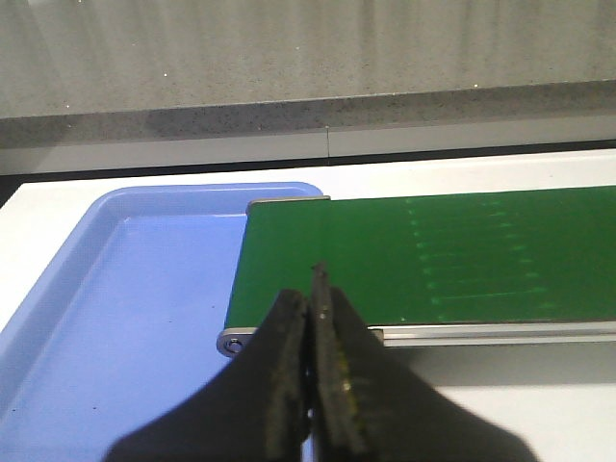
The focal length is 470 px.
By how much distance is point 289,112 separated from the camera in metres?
0.581

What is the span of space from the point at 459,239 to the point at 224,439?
35.3 cm

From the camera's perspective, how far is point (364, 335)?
9.0cm

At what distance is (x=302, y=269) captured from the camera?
1.226ft

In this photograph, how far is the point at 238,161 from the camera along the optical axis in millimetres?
629

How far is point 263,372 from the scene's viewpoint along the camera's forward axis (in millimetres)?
77

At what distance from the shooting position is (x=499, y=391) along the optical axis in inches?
13.85

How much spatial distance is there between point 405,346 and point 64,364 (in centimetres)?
27.9

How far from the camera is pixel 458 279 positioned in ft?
1.155

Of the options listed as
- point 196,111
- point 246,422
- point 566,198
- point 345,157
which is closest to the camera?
point 246,422

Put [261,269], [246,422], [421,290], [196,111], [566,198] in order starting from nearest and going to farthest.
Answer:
[246,422], [421,290], [261,269], [566,198], [196,111]

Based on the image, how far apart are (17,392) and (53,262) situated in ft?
0.419

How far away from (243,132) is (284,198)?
0.183 m

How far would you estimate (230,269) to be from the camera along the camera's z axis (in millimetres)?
474

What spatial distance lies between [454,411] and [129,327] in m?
0.406

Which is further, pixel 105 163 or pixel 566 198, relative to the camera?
pixel 105 163

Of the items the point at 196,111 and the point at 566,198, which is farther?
the point at 196,111

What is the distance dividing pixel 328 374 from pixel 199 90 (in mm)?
580

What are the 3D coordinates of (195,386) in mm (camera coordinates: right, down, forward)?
(-88, 138, 369)

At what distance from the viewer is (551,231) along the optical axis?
38.6 cm

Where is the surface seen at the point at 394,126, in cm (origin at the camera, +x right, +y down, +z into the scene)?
(10.7, -10.4, 59.0)

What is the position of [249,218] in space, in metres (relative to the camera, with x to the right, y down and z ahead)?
(-0.054, 0.009, 0.432)
